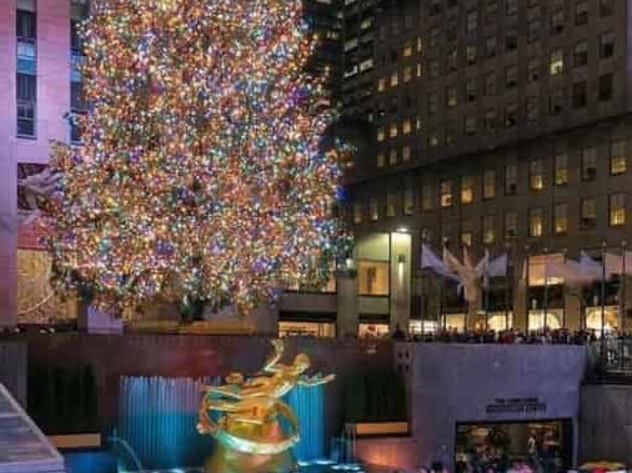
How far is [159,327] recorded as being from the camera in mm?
38579

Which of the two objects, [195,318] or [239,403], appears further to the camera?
[195,318]

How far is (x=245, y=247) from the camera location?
113 ft

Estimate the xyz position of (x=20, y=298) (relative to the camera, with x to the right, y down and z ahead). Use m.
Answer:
(-13.09, 2.76, 49.81)

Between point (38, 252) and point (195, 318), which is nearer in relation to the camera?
point (195, 318)

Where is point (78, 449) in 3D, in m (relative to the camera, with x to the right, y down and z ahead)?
(-6.68, 5.98, 31.79)

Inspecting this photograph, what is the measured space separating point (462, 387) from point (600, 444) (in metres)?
7.19

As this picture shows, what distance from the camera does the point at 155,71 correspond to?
3412 centimetres

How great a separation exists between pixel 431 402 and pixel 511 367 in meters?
4.23

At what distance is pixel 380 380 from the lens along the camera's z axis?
37963 mm

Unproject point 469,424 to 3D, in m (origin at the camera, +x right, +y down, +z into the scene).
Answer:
(5.51, 6.78, 40.99)

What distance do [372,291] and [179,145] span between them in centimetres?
4470

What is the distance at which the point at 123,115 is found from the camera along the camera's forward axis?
112ft

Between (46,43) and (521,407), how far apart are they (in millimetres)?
25652

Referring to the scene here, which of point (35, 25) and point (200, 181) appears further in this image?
point (35, 25)

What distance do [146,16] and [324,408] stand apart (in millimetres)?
13729

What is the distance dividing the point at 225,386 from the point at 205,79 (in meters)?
9.48

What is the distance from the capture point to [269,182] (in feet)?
114

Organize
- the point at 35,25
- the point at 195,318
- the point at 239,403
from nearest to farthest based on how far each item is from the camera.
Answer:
the point at 239,403
the point at 195,318
the point at 35,25

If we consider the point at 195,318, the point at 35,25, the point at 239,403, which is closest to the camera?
the point at 239,403

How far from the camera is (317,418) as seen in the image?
36296 millimetres

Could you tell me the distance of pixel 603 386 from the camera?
43459 mm

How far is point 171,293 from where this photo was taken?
36.0 metres
